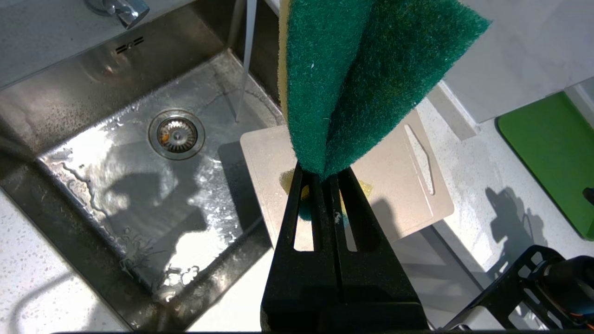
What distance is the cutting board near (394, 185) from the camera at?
Approximately 56.4 centimetres.

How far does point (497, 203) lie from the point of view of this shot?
Close to 63.6 centimetres.

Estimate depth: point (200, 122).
The depth is 67.3 centimetres.

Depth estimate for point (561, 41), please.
42.8 centimetres or so.

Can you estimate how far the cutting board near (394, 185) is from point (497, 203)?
Just about 25.8 centimetres.

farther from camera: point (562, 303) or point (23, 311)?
It's point (562, 303).

